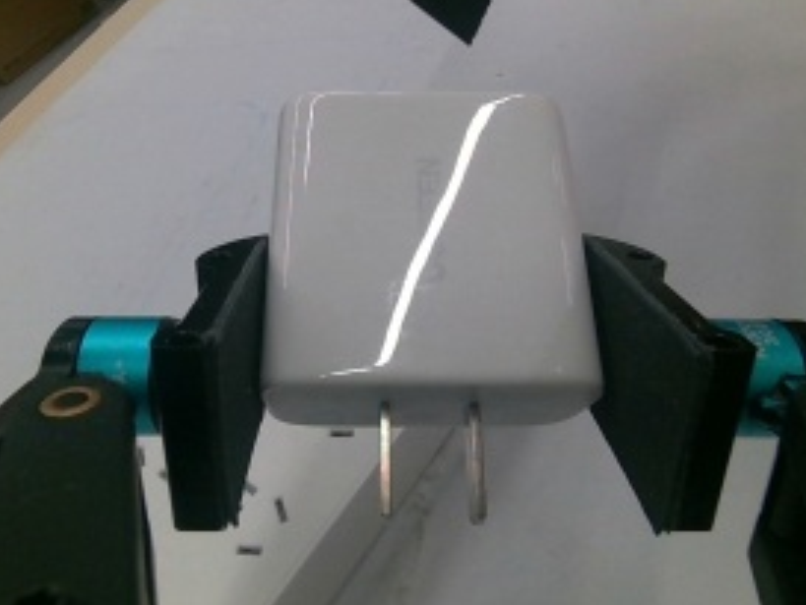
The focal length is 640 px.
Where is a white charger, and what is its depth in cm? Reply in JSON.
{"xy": [432, 332], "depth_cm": 8.2}
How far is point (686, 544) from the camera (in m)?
0.18
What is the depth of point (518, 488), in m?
0.20
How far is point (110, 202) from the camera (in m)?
0.37
